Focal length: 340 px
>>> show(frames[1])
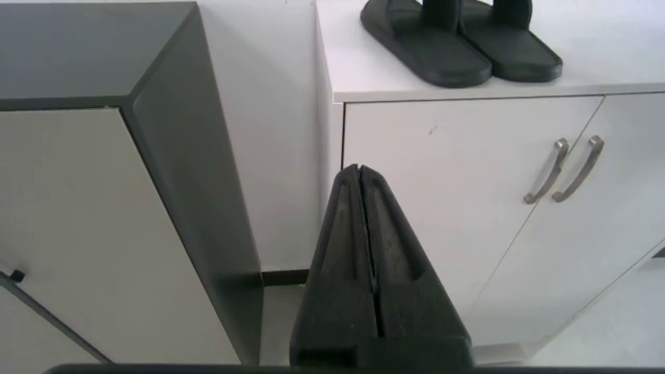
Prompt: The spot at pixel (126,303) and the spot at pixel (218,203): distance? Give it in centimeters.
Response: About 17.9 centimeters

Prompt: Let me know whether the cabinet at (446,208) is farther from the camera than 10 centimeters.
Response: Yes

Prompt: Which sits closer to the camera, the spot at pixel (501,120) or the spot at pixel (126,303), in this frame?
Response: The spot at pixel (501,120)

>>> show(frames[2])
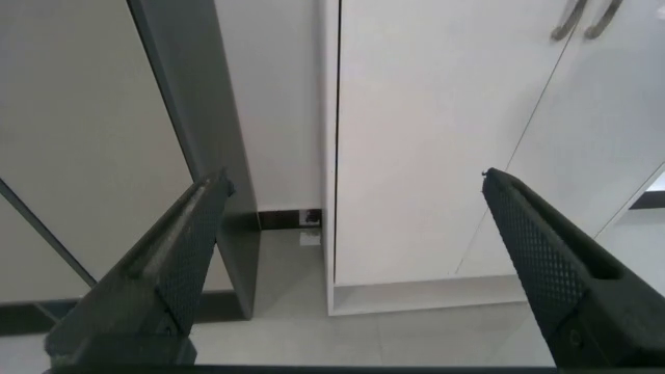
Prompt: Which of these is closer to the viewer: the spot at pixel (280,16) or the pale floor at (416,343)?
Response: The spot at pixel (280,16)

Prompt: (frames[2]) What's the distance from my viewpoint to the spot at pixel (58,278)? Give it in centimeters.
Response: About 51.3 centimeters

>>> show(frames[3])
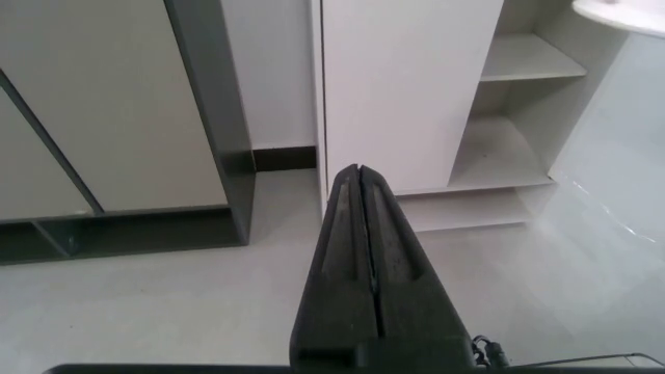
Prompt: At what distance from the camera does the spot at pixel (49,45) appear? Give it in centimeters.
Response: About 39.1 centimeters

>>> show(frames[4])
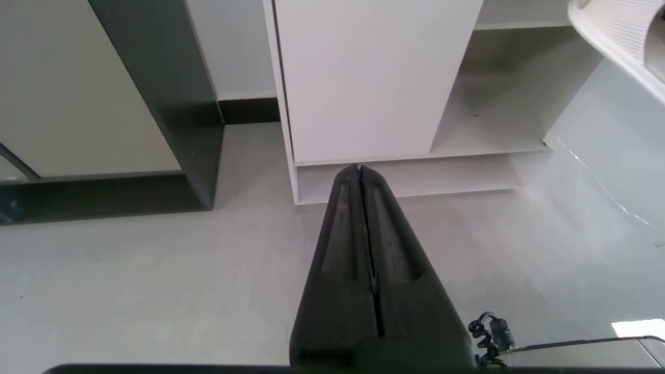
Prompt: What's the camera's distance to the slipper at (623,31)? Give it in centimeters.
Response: About 31.6 centimeters

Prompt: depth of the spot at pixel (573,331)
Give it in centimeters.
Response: About 51.7 centimeters

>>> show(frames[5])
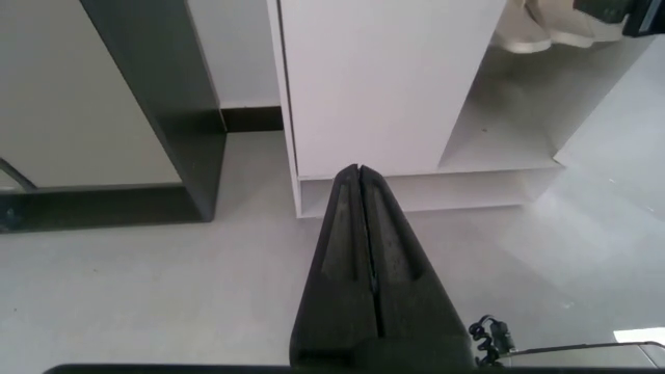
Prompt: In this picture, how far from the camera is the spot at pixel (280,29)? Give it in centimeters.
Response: About 33.1 centimeters

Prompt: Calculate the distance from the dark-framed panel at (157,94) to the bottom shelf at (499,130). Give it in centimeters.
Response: About 52.6 centimeters

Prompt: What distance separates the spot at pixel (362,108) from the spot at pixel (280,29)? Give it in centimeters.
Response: About 13.5 centimeters

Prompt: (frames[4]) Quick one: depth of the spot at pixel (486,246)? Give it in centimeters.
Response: About 59.3 centimeters

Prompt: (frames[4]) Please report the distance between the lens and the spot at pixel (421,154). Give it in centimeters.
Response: About 54.1 centimeters

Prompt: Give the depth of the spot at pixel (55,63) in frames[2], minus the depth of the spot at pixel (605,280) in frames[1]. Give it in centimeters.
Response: -19.8 centimeters

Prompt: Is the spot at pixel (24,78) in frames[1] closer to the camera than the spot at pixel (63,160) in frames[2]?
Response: Yes

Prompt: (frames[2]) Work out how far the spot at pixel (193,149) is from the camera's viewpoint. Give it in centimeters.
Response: About 38.5 centimeters

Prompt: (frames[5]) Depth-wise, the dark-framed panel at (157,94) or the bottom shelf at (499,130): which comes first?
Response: The dark-framed panel

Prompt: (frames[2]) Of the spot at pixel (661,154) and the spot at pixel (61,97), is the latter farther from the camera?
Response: No

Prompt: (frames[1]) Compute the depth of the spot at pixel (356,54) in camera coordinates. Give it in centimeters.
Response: About 29.2 centimeters

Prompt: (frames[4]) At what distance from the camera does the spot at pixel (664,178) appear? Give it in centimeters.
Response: About 41.4 centimeters

